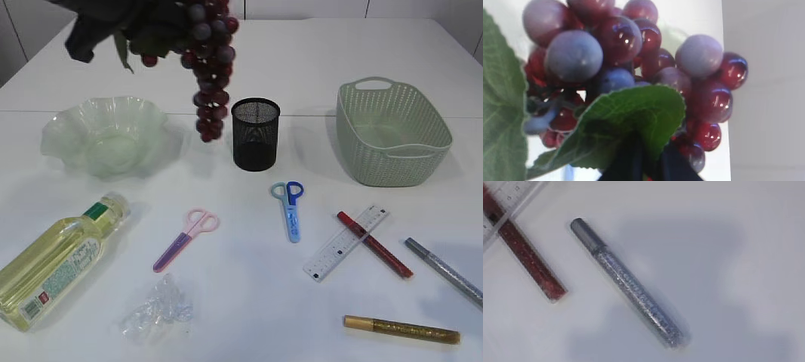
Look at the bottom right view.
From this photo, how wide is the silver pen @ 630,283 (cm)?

The silver pen @ 630,283: about 1.5 cm.

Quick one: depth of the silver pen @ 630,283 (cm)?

Somewhere near 30.5 cm.

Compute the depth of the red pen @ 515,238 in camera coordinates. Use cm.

Around 32.0 cm.

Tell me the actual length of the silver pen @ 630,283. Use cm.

I'd guess 13.0 cm.

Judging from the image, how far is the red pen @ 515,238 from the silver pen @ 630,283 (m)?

The distance is about 0.100 m.

